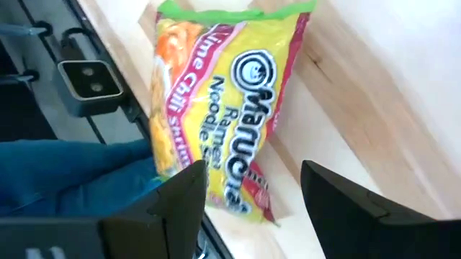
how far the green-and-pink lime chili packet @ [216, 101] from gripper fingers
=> The fingertips are 4 cm from the green-and-pink lime chili packet @ [216, 101].
